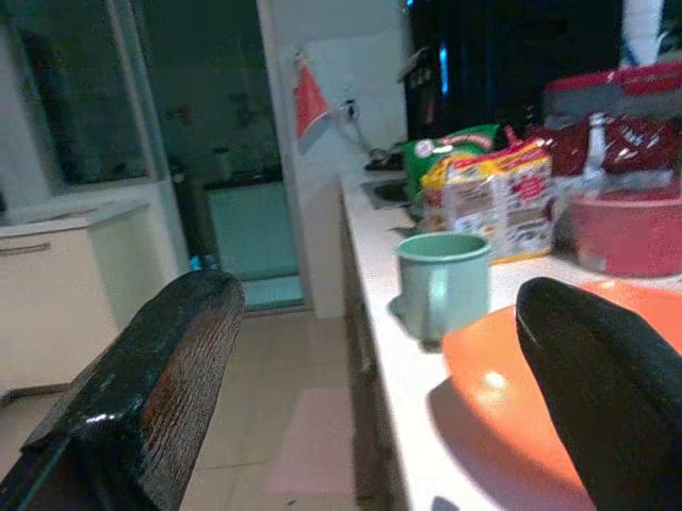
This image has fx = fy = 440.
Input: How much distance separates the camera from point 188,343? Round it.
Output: I'd estimate 7 centimetres.
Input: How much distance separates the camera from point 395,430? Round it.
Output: I'd estimate 28 centimetres.
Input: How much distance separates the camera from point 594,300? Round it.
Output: I'd estimate 8 centimetres.
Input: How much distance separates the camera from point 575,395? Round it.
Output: I'd estimate 8 centimetres.
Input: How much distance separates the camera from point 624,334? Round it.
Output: I'd estimate 7 centimetres.
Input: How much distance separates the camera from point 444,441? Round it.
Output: I'd estimate 26 centimetres.
